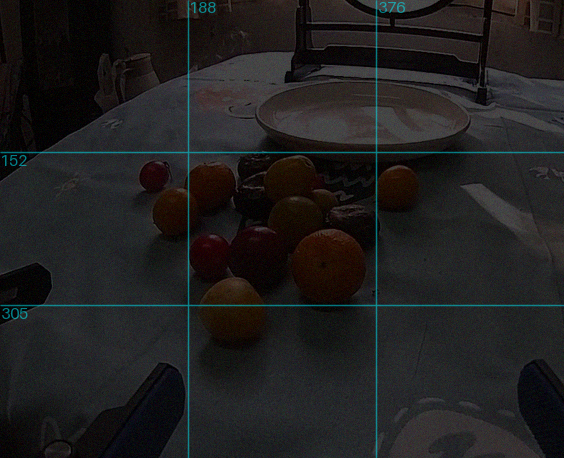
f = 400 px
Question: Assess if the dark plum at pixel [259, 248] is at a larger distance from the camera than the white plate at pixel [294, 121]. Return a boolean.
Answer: false

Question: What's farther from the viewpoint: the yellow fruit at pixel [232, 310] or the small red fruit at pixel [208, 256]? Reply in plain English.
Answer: Given the yellow fruit at pixel [232, 310] and the small red fruit at pixel [208, 256], the farther one from the lens is the small red fruit.

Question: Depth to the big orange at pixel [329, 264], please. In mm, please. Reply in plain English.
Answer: Along the camera's viewing axis, the big orange at pixel [329, 264] is 226 mm out.

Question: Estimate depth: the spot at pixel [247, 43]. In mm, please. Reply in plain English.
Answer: The spot at pixel [247, 43] appears at a camera distance of 1329 mm.

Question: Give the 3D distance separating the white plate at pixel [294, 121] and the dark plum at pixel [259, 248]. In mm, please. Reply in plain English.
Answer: distance from the white plate at pixel [294, 121] to the dark plum at pixel [259, 248] is roughly 292 mm

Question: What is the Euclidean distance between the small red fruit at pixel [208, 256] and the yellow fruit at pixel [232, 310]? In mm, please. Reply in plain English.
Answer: Straight-line distance, the small red fruit at pixel [208, 256] to the yellow fruit at pixel [232, 310]: 65 mm.

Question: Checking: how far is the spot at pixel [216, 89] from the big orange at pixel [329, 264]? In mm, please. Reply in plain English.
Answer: Between the spot at pixel [216, 89] and the big orange at pixel [329, 264], the distance is 518 mm.

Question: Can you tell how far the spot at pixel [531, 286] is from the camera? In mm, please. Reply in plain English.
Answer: The distance between the lens and the spot at pixel [531, 286] is 222 mm.

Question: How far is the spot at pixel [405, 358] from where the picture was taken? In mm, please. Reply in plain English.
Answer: The spot at pixel [405, 358] has a depth from the camera of 195 mm.

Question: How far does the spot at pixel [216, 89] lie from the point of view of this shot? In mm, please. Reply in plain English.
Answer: The estimated depth of the spot at pixel [216, 89] from the camera is 652 mm.

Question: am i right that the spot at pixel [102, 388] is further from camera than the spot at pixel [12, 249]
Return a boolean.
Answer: false

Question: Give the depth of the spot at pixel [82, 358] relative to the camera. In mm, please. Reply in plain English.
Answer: The image puts the spot at pixel [82, 358] at a depth of 210 mm.

